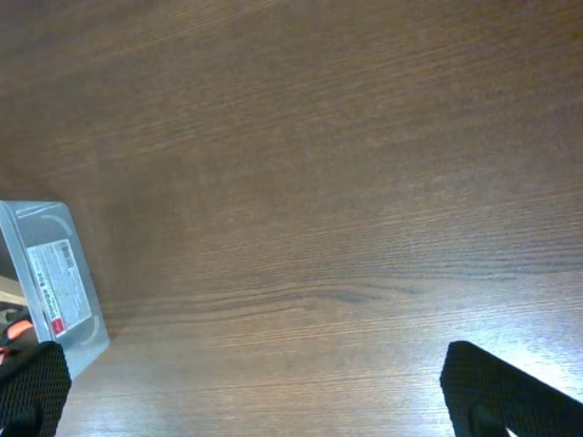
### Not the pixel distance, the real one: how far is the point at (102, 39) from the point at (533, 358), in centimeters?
48.9 centimetres.

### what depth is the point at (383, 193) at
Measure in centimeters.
35.4 centimetres.

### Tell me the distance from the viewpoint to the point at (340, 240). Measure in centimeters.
36.3 centimetres.

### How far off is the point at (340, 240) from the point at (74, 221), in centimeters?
27.2 centimetres.

